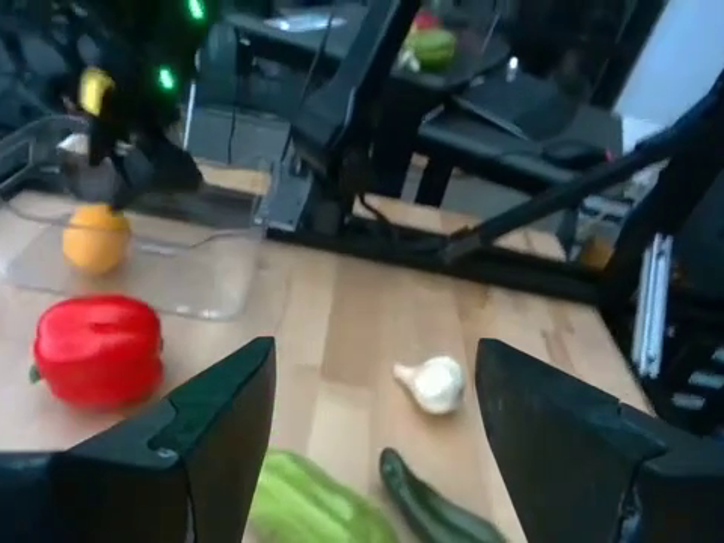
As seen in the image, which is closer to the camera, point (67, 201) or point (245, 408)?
point (245, 408)

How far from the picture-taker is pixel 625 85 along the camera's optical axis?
3139 millimetres

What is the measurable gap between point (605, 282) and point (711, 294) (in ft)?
0.47

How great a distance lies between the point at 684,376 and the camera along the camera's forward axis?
0.64 metres

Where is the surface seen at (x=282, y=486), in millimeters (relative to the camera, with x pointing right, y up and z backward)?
(-47, -127, -285)

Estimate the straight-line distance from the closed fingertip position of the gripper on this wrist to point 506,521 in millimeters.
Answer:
305

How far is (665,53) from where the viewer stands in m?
2.96

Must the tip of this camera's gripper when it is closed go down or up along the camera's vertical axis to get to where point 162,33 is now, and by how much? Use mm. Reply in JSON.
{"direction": "up", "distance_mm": 193}

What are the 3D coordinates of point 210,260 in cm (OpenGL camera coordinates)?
(-13.5, 1.0, -42.6)

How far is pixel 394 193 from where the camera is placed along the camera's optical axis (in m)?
0.92

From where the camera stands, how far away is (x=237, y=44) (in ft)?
3.00

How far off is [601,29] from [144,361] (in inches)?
140.00

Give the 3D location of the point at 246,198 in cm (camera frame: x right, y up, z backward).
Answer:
(-14.9, 9.4, -61.8)

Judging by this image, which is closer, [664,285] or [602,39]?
[664,285]

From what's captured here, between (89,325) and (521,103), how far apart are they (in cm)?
89.8

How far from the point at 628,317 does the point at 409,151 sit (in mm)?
454

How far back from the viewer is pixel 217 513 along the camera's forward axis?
0.236ft

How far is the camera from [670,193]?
536 mm

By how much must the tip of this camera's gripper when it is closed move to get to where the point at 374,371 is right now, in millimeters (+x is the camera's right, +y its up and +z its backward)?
(7, -70, -331)

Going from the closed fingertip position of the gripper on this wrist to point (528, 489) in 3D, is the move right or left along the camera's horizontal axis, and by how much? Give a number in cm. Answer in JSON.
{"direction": "right", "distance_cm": 2.4}

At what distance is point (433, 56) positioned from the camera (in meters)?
0.83

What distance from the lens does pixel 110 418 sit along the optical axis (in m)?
0.34

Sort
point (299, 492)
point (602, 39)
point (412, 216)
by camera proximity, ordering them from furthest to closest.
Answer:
point (602, 39)
point (412, 216)
point (299, 492)

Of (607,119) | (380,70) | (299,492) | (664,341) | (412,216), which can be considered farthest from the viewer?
(607,119)

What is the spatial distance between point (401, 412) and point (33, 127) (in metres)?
0.45

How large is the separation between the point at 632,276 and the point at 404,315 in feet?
0.94

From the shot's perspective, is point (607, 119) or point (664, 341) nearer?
point (664, 341)
